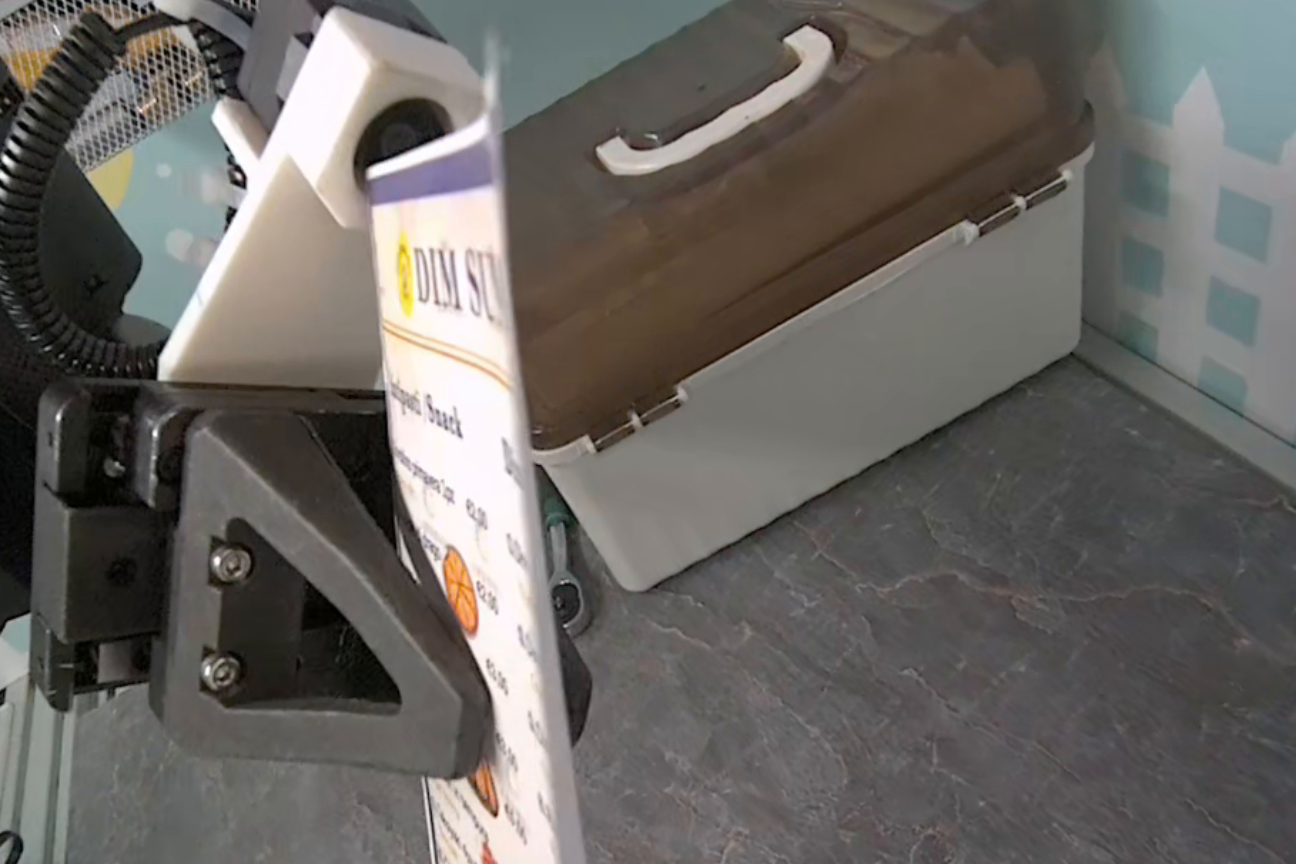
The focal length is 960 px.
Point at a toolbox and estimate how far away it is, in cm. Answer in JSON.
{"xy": [799, 201], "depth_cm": 46.7}
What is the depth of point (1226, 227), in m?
0.482
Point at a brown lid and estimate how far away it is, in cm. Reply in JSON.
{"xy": [666, 260], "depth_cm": 46.3}
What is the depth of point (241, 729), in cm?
18.7
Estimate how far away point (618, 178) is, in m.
0.476
